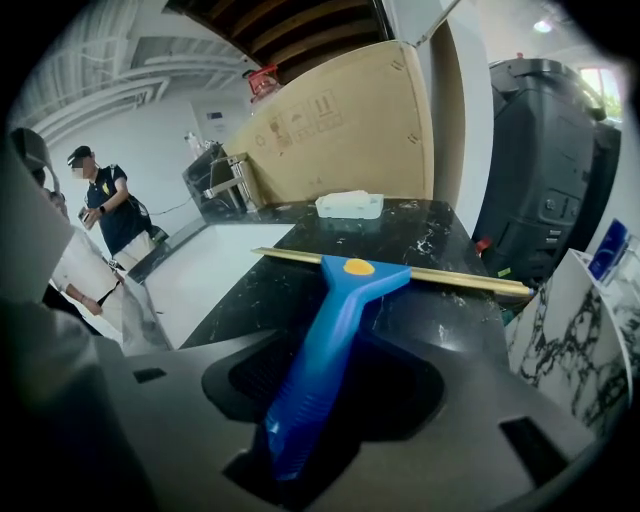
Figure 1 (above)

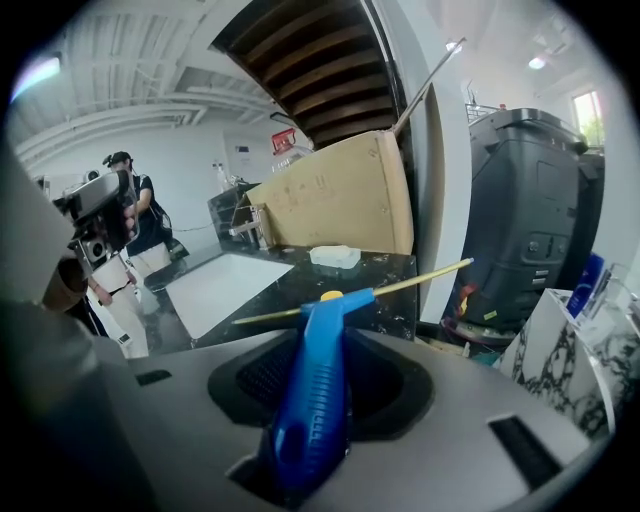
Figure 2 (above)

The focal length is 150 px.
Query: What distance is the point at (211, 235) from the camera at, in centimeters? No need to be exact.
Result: 217 cm
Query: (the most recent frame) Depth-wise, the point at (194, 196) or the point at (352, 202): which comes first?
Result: the point at (352, 202)
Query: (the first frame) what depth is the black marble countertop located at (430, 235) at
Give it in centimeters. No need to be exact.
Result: 18 cm
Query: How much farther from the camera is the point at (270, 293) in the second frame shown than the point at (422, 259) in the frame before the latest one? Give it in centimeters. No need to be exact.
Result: 16 cm
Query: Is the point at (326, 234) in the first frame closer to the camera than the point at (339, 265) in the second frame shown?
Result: yes
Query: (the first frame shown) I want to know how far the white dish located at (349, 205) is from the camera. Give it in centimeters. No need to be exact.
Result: 26 cm
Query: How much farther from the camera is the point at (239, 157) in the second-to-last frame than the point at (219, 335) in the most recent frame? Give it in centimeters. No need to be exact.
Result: 14 cm
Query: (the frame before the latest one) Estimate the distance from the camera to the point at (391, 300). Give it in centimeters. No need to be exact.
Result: 12 cm
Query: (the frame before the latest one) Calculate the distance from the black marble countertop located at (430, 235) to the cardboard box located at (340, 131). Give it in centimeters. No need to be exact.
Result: 24 cm
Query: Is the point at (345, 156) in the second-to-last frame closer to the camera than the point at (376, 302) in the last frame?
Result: no
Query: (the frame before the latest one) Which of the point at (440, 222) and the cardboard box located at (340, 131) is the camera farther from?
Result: the cardboard box located at (340, 131)
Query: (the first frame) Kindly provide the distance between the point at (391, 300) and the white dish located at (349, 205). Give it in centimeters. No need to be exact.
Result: 18 cm
